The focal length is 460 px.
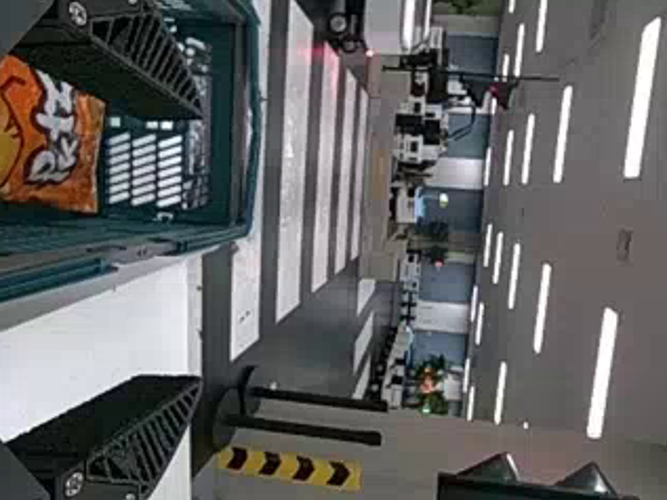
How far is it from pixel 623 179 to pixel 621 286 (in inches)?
37.65

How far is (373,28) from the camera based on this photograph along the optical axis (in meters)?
3.829

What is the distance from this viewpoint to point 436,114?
9434 millimetres

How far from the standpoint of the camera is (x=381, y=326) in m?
10.747

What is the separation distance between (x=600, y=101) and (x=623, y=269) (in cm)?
196.0

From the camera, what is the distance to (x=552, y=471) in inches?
95.88

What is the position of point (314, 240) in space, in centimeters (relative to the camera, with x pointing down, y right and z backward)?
(-8.5, -15.8, -413.1)

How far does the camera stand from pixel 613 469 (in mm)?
2450

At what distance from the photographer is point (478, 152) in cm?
1286.2

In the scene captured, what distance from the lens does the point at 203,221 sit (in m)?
0.438

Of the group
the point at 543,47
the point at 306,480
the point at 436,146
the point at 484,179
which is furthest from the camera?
the point at 484,179

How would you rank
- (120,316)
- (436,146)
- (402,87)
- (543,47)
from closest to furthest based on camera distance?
(120,316), (402,87), (543,47), (436,146)

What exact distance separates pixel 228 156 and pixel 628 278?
4.013 metres

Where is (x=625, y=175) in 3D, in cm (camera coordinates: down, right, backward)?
(-65.0, 254.0, -373.5)

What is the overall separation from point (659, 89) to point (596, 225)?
4.804 ft

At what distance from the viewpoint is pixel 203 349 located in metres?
2.302

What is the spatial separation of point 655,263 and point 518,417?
448.7 cm

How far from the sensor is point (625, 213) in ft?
12.138

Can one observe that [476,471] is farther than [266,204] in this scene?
No

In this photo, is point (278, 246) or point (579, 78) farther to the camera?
point (579, 78)

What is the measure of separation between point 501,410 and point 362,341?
2900 millimetres

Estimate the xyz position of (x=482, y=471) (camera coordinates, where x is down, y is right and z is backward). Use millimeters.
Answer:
(889, 598, -1774)

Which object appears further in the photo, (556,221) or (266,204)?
(556,221)
